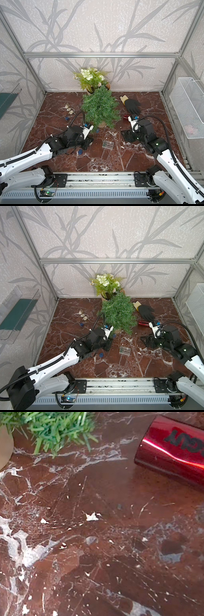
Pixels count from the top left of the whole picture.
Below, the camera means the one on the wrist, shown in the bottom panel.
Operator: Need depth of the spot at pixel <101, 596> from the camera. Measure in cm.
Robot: Depth: 26.7 cm.
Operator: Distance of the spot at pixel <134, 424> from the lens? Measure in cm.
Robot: Its depth is about 33.0 cm.
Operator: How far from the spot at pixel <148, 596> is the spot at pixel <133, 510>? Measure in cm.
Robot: That's roughly 7.7 cm.
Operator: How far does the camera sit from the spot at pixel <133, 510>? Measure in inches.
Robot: I'd say 11.6 in.
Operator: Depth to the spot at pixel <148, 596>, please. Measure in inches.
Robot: Its depth is about 10.6 in.
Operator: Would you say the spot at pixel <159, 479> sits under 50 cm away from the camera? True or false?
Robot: True
